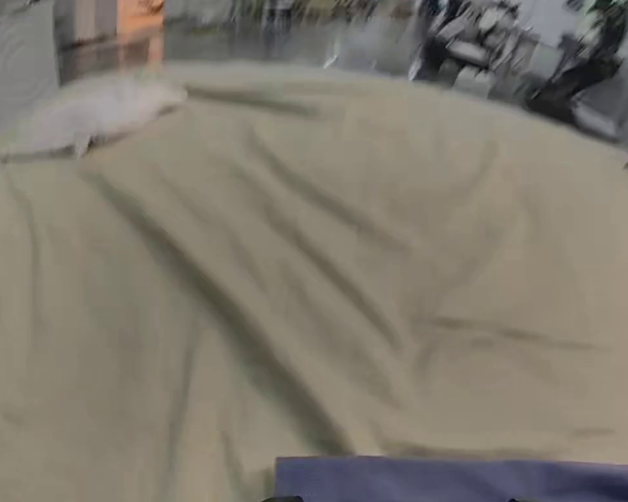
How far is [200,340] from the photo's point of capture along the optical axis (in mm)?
202

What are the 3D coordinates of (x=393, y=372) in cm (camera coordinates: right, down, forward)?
(4.3, 6.6, 19.0)

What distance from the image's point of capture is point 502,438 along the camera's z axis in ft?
0.519

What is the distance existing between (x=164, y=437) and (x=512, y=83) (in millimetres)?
4215

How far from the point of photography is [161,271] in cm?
24.4

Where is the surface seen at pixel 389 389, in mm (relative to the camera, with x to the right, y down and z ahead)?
(39, 73, 182)

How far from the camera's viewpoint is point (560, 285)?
0.865 ft

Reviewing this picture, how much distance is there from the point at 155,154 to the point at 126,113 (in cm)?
17.9

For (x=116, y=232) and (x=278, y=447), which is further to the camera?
(x=116, y=232)

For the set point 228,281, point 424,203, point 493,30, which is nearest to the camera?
point 228,281

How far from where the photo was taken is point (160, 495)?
0.443ft

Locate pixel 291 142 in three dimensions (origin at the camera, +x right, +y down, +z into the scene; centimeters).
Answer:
(-2.8, -12.2, 40.9)

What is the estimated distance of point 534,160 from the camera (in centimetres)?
48.8

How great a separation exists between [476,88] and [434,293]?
334.8 cm

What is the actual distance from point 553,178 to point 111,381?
1.799ft

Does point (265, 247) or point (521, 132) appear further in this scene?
point (521, 132)

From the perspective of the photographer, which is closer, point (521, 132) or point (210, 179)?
point (210, 179)

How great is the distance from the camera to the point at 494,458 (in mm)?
150

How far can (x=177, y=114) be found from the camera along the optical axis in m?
0.474

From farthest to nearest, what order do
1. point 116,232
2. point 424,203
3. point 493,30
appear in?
point 493,30 → point 424,203 → point 116,232

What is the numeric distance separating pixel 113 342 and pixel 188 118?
0.347m

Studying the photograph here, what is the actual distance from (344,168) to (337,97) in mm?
253

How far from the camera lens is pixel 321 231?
0.285 m
